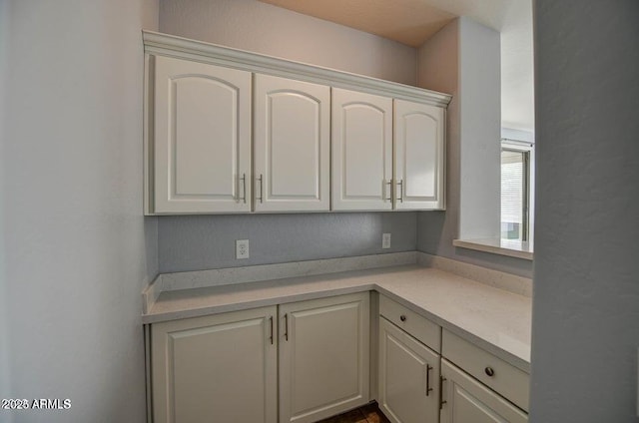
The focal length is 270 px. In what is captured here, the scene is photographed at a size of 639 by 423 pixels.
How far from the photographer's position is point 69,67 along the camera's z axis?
0.61 meters

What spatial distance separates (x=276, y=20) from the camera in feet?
5.80

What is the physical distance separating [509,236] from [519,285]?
3335mm

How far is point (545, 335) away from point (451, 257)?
5.16 feet

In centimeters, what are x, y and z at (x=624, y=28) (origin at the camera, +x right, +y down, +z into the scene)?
(40, -24, 35)

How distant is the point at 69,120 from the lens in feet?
2.00

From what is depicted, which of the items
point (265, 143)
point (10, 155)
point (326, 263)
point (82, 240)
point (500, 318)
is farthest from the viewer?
point (326, 263)

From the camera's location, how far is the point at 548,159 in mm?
446

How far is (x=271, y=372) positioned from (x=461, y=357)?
92cm

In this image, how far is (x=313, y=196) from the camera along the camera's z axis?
1568mm

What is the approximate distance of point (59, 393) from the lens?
57 cm

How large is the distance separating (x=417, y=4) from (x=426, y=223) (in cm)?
151

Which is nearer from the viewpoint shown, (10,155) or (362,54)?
(10,155)

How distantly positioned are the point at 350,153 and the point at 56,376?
4.95 feet

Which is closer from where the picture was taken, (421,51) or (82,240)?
(82,240)

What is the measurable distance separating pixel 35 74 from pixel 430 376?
1665 mm

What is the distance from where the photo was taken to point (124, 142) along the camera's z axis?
947mm

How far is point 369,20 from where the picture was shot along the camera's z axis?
1909mm

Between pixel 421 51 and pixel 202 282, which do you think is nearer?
pixel 202 282

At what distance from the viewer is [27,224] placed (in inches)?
19.9

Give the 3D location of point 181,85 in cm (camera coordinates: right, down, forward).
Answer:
(-66, -60, 128)

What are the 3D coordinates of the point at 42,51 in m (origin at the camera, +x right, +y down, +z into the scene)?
(-0.55, -0.32, 0.53)

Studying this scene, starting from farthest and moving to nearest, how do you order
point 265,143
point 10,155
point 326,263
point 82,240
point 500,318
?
1. point 326,263
2. point 265,143
3. point 500,318
4. point 82,240
5. point 10,155
